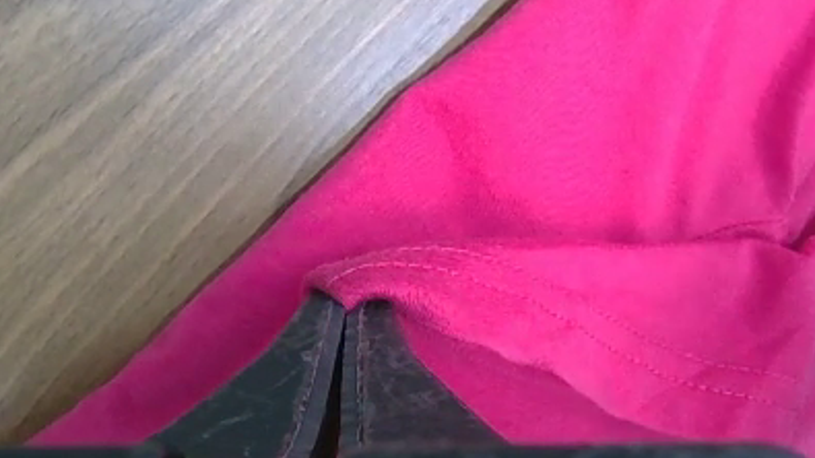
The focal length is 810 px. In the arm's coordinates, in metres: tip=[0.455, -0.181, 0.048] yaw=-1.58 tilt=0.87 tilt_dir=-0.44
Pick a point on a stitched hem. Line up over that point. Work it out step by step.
Stitched hem: pixel (562, 318)
Going straight down, the gripper lands at: (307, 280)
Error right in the image ≈ 0.064 m
Error up in the image ≈ -0.015 m
Image right, in the arm's axes = (cos(yaw), sin(yaw)) = (cos(-1.58), sin(-1.58)) = (-0.009, -1.000)
Image up, in the arm's axes = (-sin(yaw), cos(yaw)) = (1.000, -0.009)
Move = error right × image right + error up × image up = 0.064 × (-0.009, -1.000) + (-0.015) × (1.000, -0.009) = (-0.016, -0.064) m
Goal = tip + move = (0.455, -0.181) + (-0.016, -0.064) = (0.439, -0.245) m
Length of the move = √((-0.016)² + (-0.064)²) = 0.066 m
Already lined up (within 0.02 m)? 0.066 ≥ 0.02, so no
